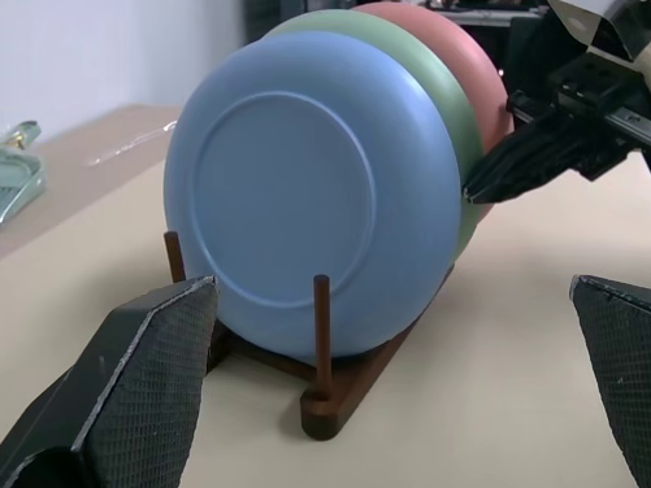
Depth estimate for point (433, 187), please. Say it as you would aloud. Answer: twenty-five centimetres
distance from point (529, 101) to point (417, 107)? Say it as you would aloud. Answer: ten centimetres
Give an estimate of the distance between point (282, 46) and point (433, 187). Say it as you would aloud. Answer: ten centimetres
